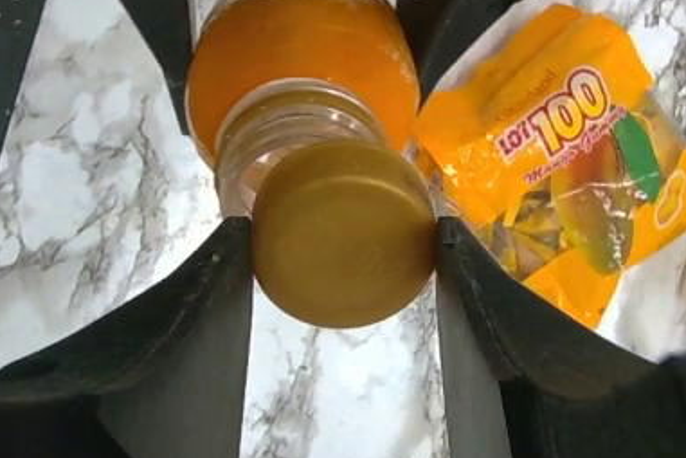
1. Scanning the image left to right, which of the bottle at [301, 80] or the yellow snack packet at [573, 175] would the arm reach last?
the yellow snack packet
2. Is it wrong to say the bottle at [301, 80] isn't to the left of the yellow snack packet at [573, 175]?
yes
